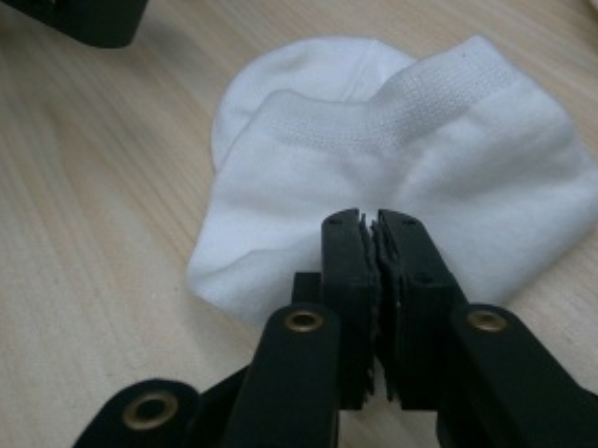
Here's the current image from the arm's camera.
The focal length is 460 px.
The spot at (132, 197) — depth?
138 mm
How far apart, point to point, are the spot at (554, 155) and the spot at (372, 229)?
37 mm
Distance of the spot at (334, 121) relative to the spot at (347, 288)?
41 mm
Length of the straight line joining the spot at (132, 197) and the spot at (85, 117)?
39 mm
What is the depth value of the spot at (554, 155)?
84 mm
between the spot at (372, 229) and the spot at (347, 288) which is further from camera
the spot at (372, 229)
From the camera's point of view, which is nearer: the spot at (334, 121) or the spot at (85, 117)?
the spot at (334, 121)
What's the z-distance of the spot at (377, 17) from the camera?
157 mm
